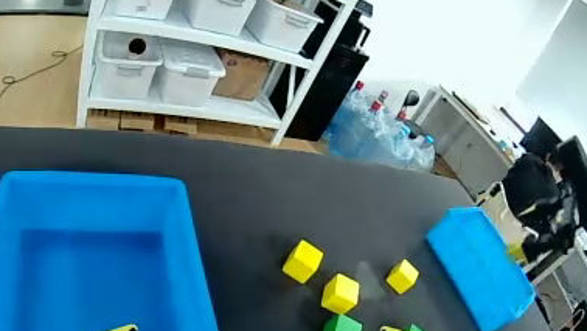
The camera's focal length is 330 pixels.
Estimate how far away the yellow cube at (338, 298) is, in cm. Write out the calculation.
Physical size ≈ 4.2 cm
Endpoints: (332, 312), (349, 278)
Apparent size = √((349 − 332)² + (312 − 278)²) = 38 px
Depth = focal length × physical size / apparent size = 330 × 4.2 / 38 = 36.5 cm
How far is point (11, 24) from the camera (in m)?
1.79
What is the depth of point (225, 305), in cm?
30.8
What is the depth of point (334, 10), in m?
1.49
